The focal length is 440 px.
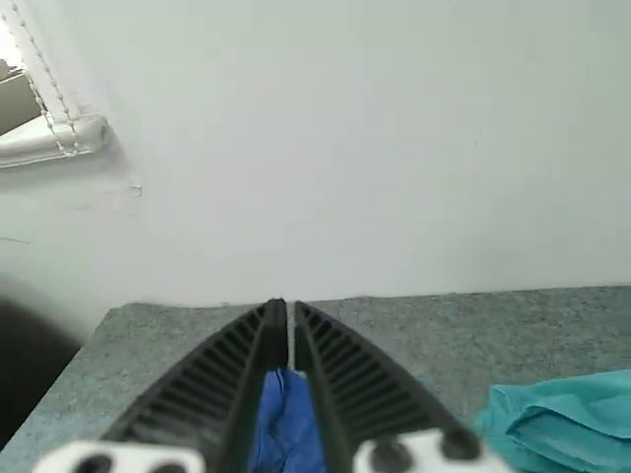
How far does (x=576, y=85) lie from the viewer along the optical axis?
40.7cm

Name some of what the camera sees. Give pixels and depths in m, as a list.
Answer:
- blue cloth [282, 423]: 0.429 m

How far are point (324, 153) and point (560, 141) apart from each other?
0.23 metres

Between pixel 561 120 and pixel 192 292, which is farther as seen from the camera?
pixel 192 292

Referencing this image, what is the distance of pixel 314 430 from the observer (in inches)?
16.36

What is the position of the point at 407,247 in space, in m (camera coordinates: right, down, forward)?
(0.110, 0.011, 0.524)

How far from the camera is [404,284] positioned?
55.1cm

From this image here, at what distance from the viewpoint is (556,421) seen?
0.37 m

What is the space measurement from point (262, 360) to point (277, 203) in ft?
1.36

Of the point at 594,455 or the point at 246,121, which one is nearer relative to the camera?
the point at 594,455

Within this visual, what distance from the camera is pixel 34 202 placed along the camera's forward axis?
0.57 meters

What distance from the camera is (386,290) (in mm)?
561

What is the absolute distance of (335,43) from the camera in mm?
418

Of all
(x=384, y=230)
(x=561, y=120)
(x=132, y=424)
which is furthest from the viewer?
(x=384, y=230)

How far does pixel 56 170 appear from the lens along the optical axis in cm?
54.0

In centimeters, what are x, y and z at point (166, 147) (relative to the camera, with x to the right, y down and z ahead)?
(-16.7, -10.3, 50.2)

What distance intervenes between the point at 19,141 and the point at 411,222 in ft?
1.47

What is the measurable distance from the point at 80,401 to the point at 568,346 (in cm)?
54.6
